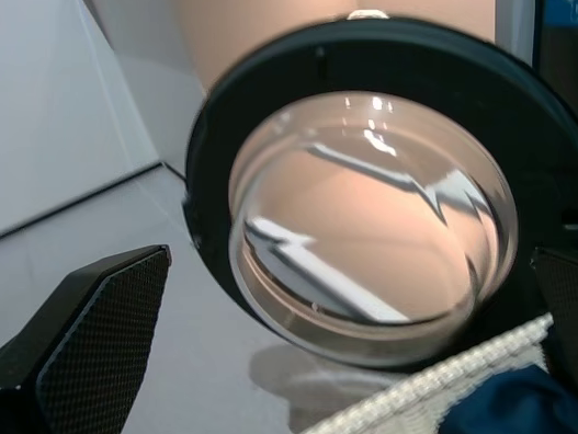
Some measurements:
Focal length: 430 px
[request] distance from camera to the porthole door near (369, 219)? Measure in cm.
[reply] ~39.1 cm
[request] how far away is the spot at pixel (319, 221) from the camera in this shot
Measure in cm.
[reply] ~41.0 cm
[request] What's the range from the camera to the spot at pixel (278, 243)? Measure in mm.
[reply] ~432 mm
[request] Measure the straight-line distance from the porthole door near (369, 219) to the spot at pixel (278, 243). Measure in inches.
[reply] ~3.8 in
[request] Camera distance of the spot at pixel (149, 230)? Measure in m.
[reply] ~1.443 m
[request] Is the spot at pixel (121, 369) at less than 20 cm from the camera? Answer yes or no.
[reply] yes
